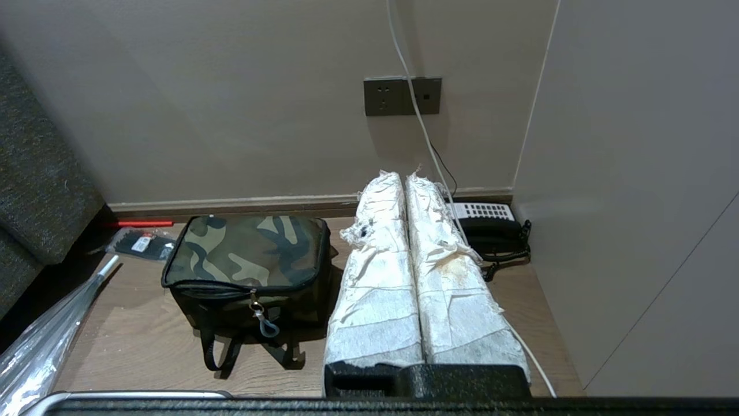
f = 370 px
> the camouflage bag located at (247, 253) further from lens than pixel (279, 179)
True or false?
False
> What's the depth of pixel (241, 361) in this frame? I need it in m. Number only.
0.787
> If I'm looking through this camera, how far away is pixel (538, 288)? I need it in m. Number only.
0.888
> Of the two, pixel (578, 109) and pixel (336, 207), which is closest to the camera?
pixel (578, 109)
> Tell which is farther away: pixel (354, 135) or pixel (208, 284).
pixel (354, 135)
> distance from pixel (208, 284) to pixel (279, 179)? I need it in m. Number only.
0.381
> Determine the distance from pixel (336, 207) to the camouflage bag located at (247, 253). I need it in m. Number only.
0.357
